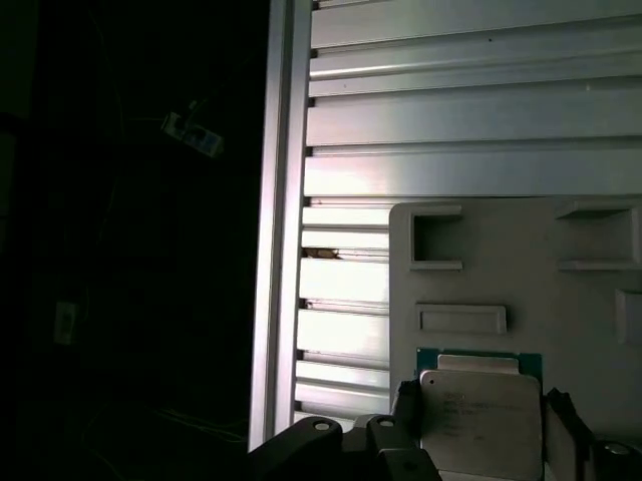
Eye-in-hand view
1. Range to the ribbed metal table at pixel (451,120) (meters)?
~0.268 m
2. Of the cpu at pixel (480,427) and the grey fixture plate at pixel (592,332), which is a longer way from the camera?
The grey fixture plate
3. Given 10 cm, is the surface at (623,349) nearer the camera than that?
No
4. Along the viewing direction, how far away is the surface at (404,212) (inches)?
~10.4 in
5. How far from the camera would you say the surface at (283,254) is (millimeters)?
~290 mm
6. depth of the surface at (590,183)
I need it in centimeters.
~24.5 cm
